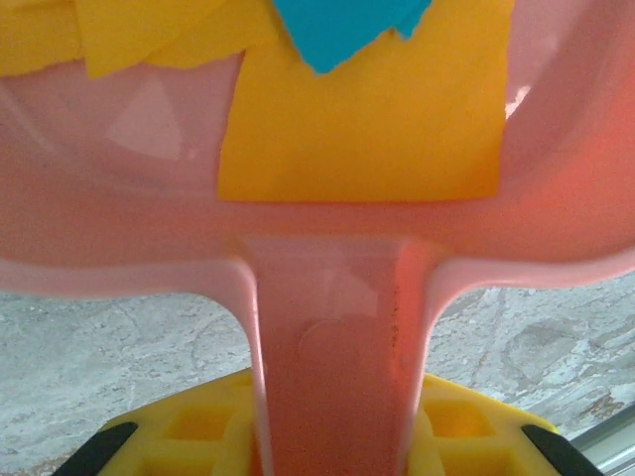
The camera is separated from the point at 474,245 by 0.064 metres.
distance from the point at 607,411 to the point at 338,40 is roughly 0.207 metres
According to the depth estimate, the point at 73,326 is 0.126 metres from the camera.
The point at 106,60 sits 0.077 metres from the camera.
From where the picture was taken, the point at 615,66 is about 0.078 metres away.
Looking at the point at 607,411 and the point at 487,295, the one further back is the point at 607,411.
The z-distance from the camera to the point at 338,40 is 0.075 metres.
